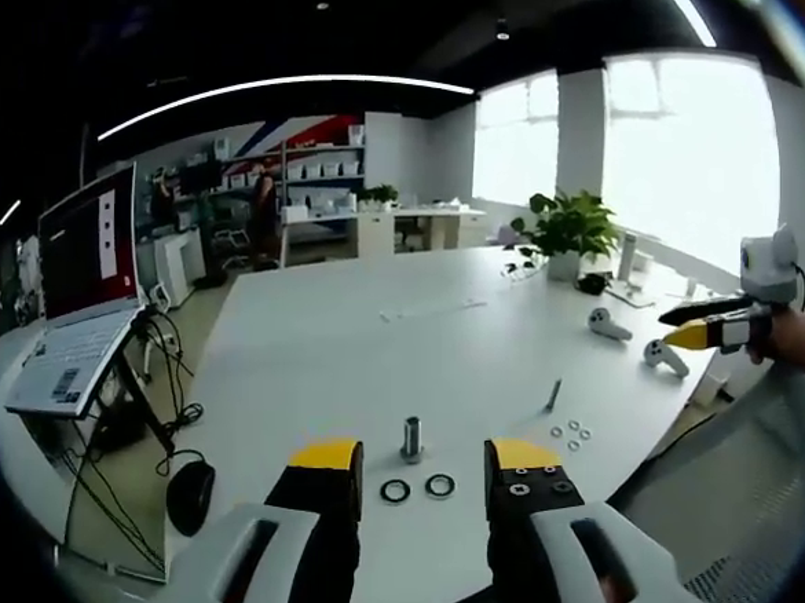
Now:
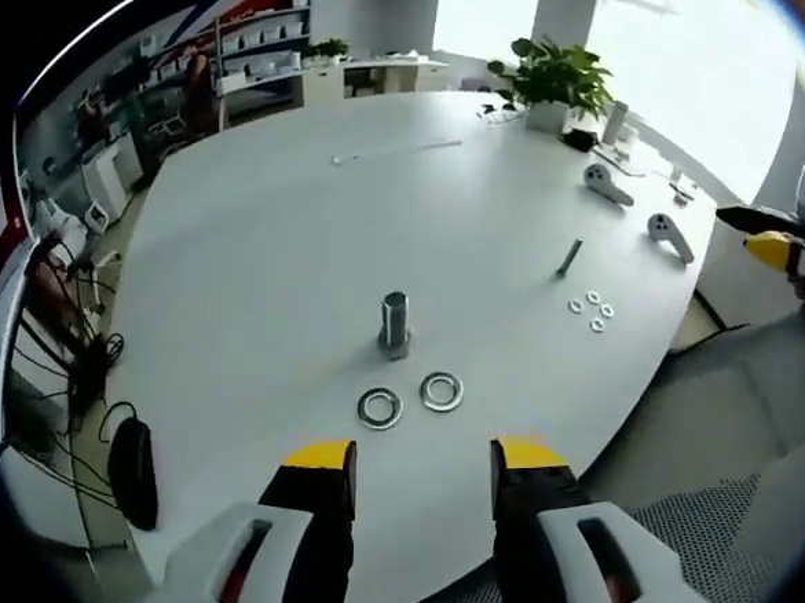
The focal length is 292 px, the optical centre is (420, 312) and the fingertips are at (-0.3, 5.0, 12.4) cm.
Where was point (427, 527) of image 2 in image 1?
[417, 572]
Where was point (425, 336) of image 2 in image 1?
[435, 450]
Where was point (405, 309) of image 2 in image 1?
[418, 429]
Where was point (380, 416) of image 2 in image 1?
[395, 496]
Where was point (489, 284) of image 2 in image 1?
[488, 417]
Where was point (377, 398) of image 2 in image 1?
[395, 486]
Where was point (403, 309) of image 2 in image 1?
[417, 428]
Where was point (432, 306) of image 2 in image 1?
[443, 431]
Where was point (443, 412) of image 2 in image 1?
[441, 499]
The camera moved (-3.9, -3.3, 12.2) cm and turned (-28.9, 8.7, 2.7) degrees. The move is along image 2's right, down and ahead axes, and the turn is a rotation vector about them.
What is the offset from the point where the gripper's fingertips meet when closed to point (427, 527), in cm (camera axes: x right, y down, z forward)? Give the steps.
Same point in image 1: (417, 572)
Lens distortion: too large to triangulate
Depth by eye: about 17.1 cm
Right of the camera: about 0.5 cm
Down from the camera: about 15.7 cm
From the fingertips = (right, down, depth) - fingertips = (0.5, 15.7, 17.1) - (-0.3, 5.0, 12.4) = (0.8, 10.7, 4.7) cm
Between the fingers? no
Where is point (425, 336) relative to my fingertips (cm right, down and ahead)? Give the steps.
Same point in image 1: (435, 450)
Lens distortion: too large to triangulate
Depth by eye: about 27.0 cm
Right of the camera = (x - centre x) * depth / focal length = (425 - 420) * 27.0 / 292 = 0.5 cm
Down from the camera = (y - centre y) * depth / focal length = (336 - 312) * 27.0 / 292 = 2.2 cm
From the fingertips = (right, down, depth) - fingertips = (0.5, 2.2, 27.0) - (-0.3, 5.0, 12.4) = (0.8, -2.8, 14.6) cm
Between the fingers? no
